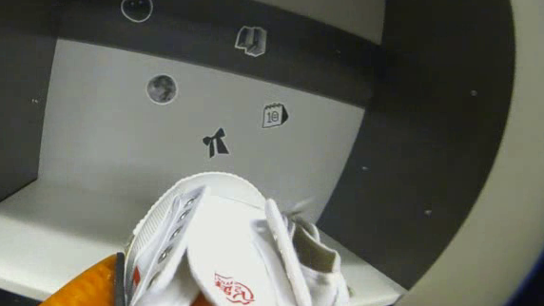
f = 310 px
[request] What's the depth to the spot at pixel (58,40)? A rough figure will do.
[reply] Approximately 11in.
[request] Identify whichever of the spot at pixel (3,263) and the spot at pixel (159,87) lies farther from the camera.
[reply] The spot at pixel (159,87).
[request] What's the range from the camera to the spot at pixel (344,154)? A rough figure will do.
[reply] Approximately 19in.
